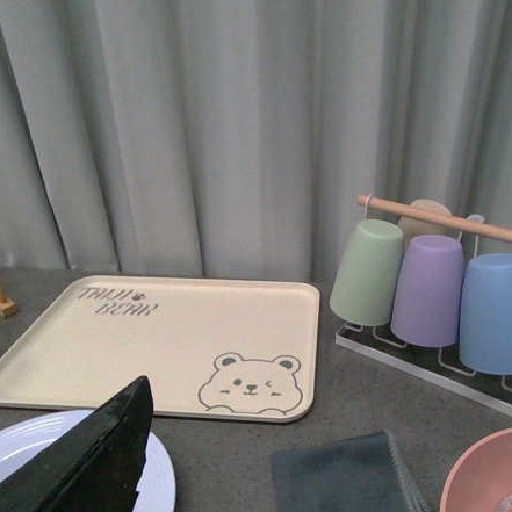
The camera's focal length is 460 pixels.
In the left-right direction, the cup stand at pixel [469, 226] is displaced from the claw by 7 inches to the right.
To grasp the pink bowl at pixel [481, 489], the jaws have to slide right.
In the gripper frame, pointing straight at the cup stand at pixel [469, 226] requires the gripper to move down.
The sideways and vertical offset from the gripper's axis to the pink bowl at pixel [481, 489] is 5 inches to the right and 9 inches down.
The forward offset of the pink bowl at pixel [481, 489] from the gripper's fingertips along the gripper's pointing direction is 6 inches.
